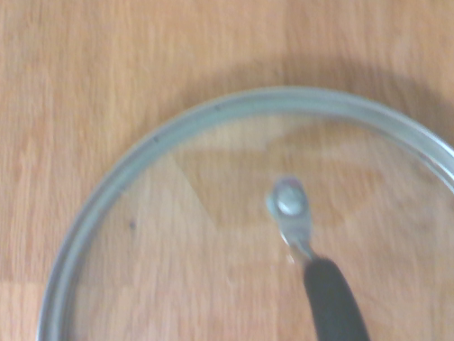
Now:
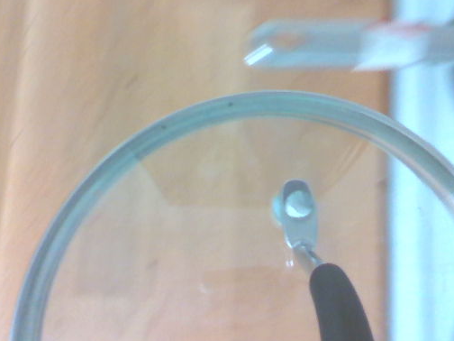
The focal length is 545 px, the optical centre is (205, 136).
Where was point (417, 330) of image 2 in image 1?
out of view
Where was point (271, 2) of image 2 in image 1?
out of view
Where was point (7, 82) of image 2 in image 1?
out of view
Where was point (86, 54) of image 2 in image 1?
out of view
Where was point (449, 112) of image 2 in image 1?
out of view
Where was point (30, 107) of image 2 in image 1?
out of view
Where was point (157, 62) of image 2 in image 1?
out of view
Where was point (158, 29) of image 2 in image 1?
out of view
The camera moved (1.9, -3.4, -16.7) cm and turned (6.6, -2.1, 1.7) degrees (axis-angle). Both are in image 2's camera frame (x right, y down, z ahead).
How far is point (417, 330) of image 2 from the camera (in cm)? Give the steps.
Same point in image 1: out of view, so can't triangulate
Estimated depth ≈ 35.6 cm
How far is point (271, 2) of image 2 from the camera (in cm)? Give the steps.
Same point in image 1: out of view, so can't triangulate
Estimated depth ≈ 39.1 cm
